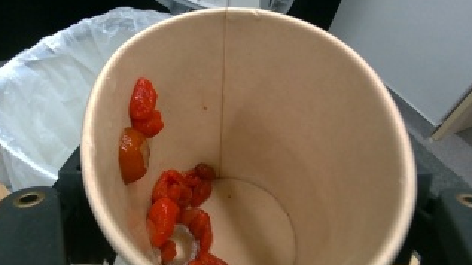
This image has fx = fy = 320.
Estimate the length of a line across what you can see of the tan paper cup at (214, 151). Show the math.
True span ≈ 7.2 cm
Edge pixels: (82, 151), (410, 151)
Span in the image = 410 − 82 = 328 px
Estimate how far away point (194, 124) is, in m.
0.140
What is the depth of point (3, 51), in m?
1.292
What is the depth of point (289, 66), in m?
0.106
